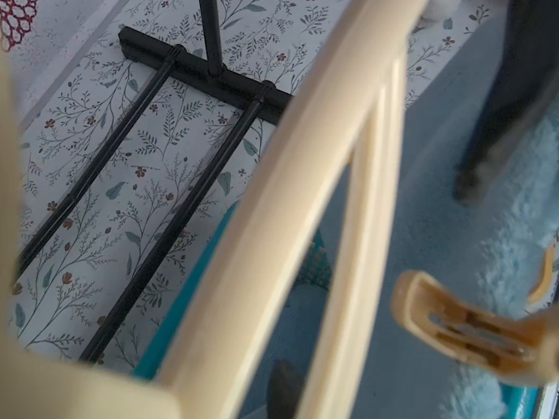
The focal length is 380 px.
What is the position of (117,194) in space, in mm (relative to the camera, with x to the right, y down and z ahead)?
(-230, -18, 506)

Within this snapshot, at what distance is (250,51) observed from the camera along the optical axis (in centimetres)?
59.9

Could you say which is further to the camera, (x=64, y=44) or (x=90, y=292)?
(x=64, y=44)

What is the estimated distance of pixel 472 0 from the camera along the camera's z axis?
0.63 meters

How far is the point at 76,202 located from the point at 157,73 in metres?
0.23

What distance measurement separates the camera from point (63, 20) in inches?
21.53

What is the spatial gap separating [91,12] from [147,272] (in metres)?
0.46

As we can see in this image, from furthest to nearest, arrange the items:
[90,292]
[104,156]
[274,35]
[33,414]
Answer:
1. [274,35]
2. [104,156]
3. [90,292]
4. [33,414]

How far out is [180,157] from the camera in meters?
0.53

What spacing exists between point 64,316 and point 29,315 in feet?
0.16

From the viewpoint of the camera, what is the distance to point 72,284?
1.514 feet

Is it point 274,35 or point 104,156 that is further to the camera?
point 274,35

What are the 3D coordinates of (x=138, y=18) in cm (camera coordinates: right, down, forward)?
(-25.2, -32.6, 62.4)

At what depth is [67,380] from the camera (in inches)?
1.66

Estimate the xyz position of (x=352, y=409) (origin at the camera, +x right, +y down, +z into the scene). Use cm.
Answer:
(1.4, 4.2, 9.9)

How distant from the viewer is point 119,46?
0.60m

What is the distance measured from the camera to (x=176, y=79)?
57.6cm

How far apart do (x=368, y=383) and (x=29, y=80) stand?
2.144 ft

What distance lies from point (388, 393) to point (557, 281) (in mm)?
438

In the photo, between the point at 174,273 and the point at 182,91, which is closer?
the point at 174,273

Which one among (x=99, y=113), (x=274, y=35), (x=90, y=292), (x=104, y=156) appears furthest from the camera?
(x=274, y=35)

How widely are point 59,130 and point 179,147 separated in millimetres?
208

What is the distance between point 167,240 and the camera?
1.515 feet
